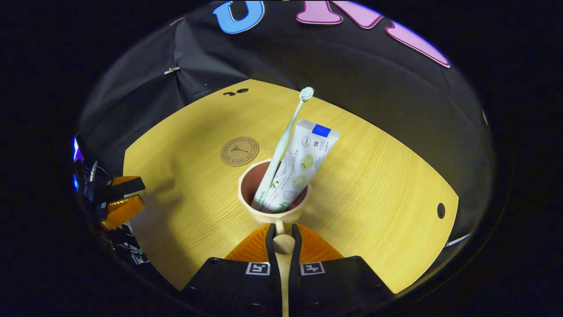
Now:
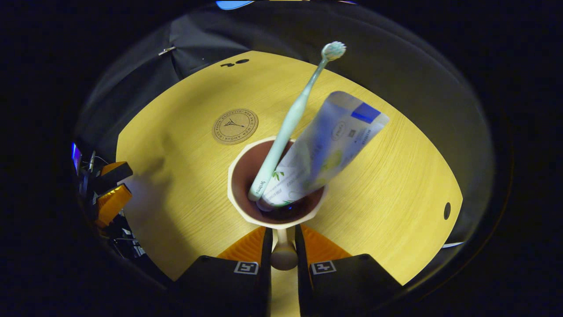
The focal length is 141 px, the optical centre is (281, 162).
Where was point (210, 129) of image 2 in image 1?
[218, 153]
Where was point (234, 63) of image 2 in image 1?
[235, 92]
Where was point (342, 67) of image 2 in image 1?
[330, 96]
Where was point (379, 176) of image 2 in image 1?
[363, 187]
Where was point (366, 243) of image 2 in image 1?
[357, 243]
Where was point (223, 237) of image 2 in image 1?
[230, 242]
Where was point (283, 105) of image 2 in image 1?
[278, 133]
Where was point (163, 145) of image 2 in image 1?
[172, 167]
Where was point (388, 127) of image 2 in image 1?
[370, 145]
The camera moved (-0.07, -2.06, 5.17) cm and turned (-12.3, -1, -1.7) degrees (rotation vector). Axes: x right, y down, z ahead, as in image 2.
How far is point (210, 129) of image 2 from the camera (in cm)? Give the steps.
In image 1: (218, 153)
Lens distortion: too large to triangulate
Estimated depth ≈ 26.1 cm
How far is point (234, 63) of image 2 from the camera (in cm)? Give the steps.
In image 1: (235, 92)
Lens distortion: too large to triangulate
Estimated depth ≈ 41.3 cm
